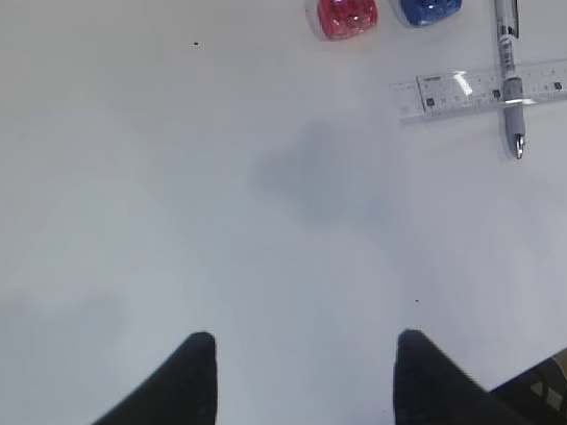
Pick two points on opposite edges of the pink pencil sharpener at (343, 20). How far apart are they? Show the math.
Physical size ≈ 4.1 cm
Endpoints: (317, 20), (377, 20)
Size in the image = 377 − 317 = 60 px
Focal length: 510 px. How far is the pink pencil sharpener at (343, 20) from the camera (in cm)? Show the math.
Distance = focal length × physical size ÷ size in the image = 510 × 4.1 ÷ 60 = 34.9 cm
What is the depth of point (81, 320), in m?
0.310
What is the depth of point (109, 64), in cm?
34.2
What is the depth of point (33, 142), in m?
0.328
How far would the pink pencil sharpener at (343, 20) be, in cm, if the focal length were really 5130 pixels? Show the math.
Distance = focal length × physical size ÷ size in the image = 5130 × 4.1 ÷ 60 = 350.5 cm
